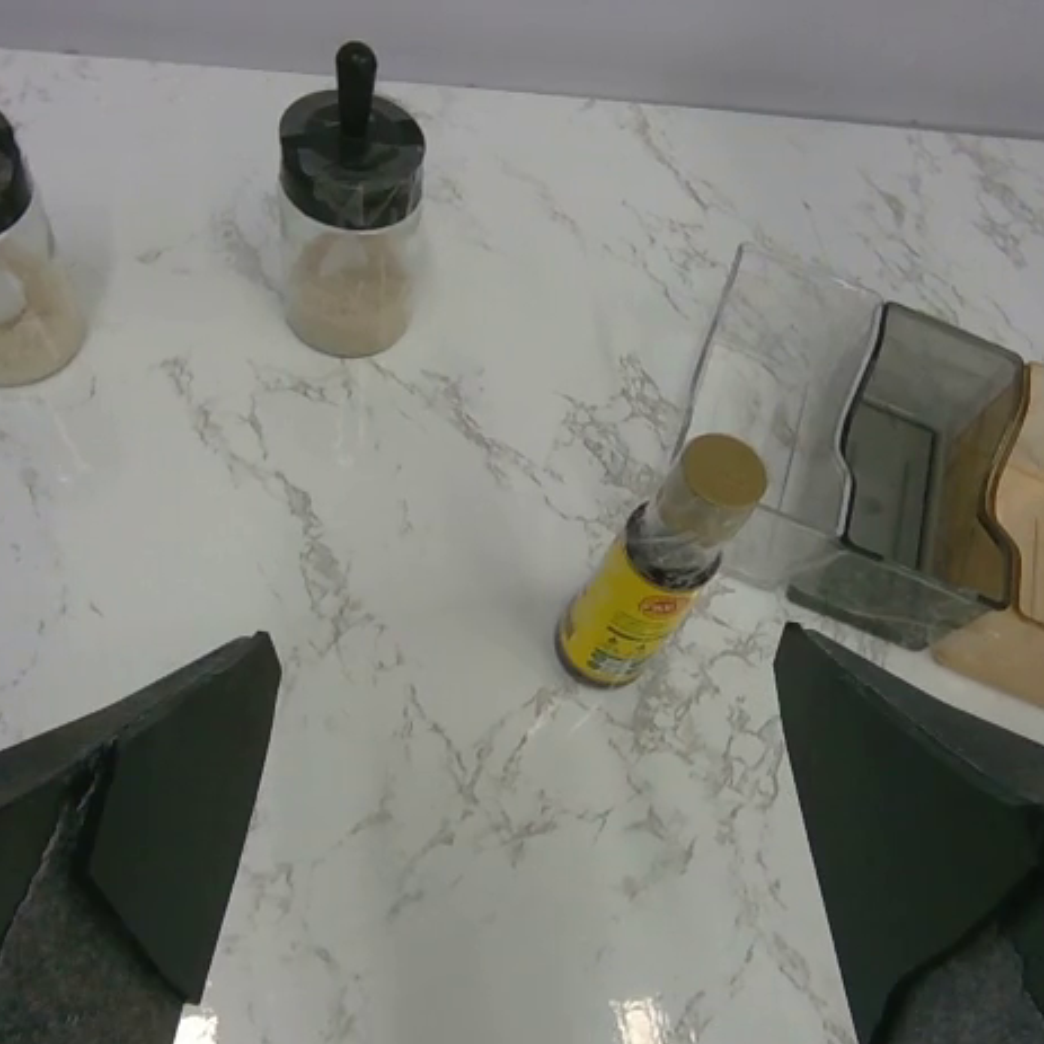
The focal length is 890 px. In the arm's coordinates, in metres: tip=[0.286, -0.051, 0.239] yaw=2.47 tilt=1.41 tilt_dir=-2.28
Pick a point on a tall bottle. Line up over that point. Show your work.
Tall bottle: pixel (646, 585)
Going straight down, the gripper lands at: (418, 885)
Gap right in the picture ≈ 0.067 m
Gap up in the picture ≈ 0.086 m
Picture right, in the arm's axes = (cos(yaw), sin(yaw)) = (cos(2.47), sin(2.47)) = (-0.783, 0.622)
Picture up, in the arm's axes = (-sin(yaw), cos(yaw)) = (-0.622, -0.783)
Move = gap right * picture right + gap up * picture up = 0.067 * (-0.783, 0.622) + 0.086 * (-0.622, -0.783) = (-0.106, -0.026) m
Goal = tip + move = (0.286, -0.051) + (-0.106, -0.026) = (0.180, -0.077) m
Length of the move = sqrt((-0.106)^2 + (-0.026)^2) = 0.109 m
Lined up before the move (within 0.02 m)? 0.109 >= 0.02, so no
